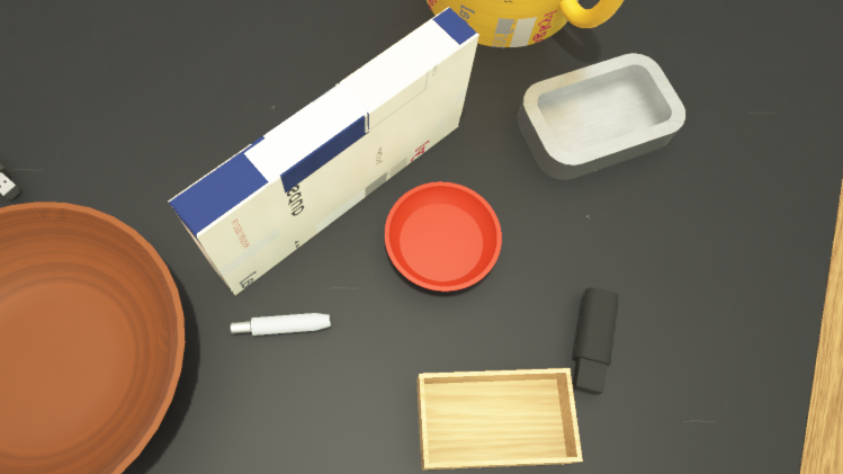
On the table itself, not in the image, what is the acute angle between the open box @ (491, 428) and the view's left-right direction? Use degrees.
approximately 3°
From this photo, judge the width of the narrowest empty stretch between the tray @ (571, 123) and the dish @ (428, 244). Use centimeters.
approximately 4.3 cm
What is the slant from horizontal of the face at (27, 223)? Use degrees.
approximately 58°
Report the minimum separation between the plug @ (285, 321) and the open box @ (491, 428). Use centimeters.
approximately 5.1 cm
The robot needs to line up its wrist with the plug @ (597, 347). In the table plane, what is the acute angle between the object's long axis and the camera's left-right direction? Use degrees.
approximately 77°
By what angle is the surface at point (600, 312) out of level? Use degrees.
approximately 0°
